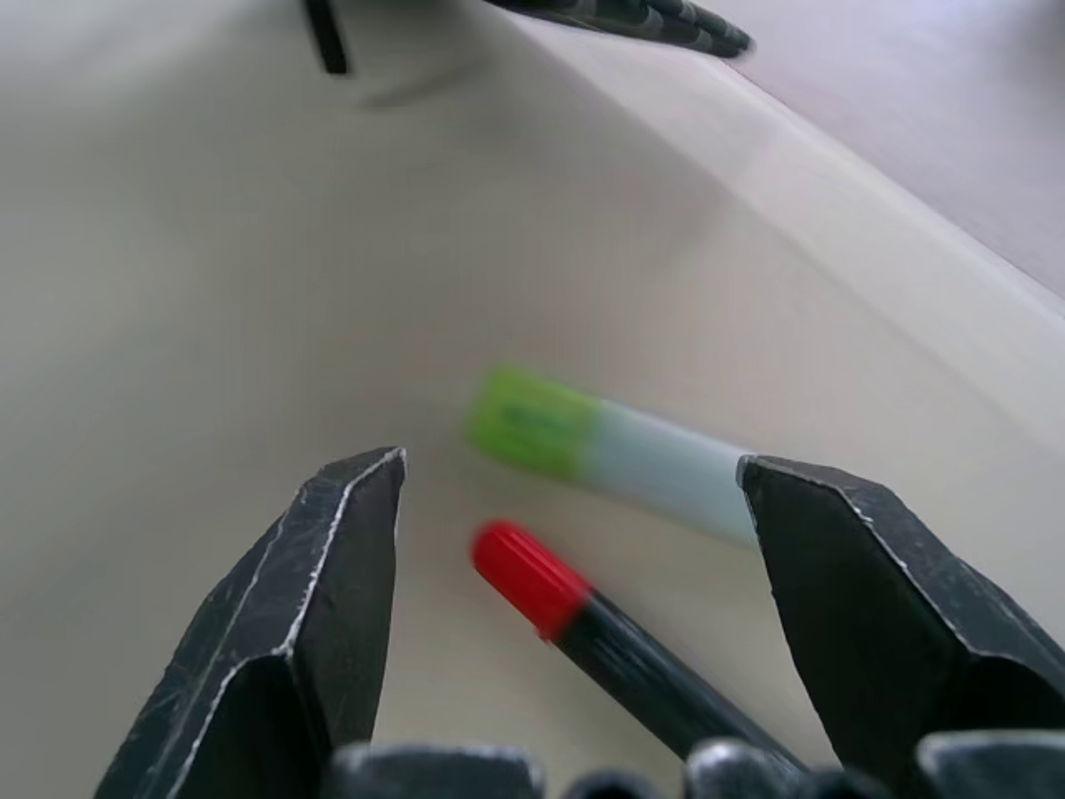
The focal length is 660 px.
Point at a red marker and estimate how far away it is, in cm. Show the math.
Location: (671, 699)
Edge pixels: (606, 689), (651, 636)
Apparent size = √((651 − 606)² + (689 − 636)²) = 70 px
Actual size ≈ 1.7 cm
Depth = focal length × actual size / apparent size = 660 × 1.7 / 70 = 16.0 cm
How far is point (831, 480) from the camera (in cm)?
7.9
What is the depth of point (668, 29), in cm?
18.9
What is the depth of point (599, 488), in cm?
18.8
